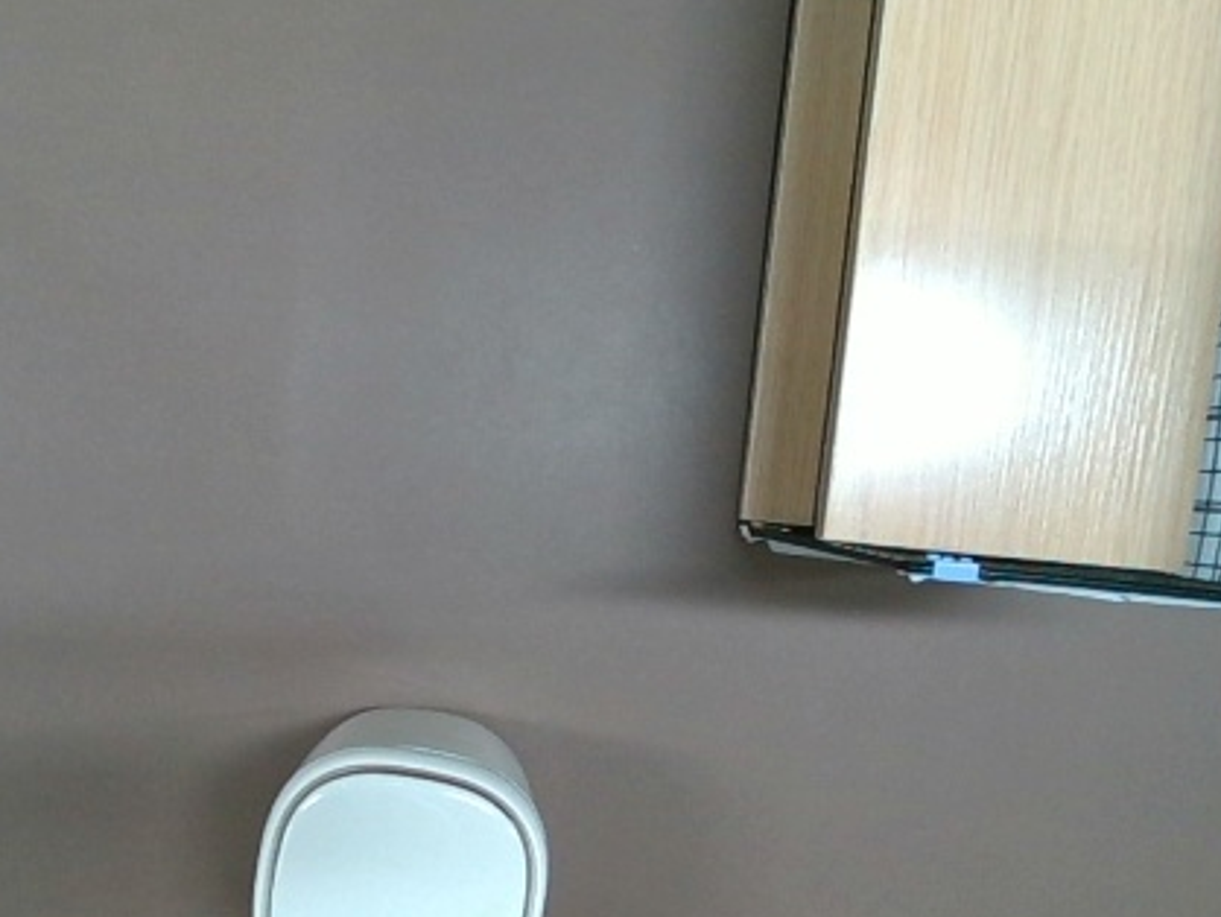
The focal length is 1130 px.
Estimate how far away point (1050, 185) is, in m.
0.462
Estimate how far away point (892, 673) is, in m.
0.643
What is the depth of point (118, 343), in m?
0.626
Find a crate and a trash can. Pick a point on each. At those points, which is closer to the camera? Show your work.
Crate: pixel (1055, 232), depth ≈ 46.3 cm
Trash can: pixel (401, 871), depth ≈ 51.3 cm
Comparison: 46.3 < 51.3
Closer to the camera: crate
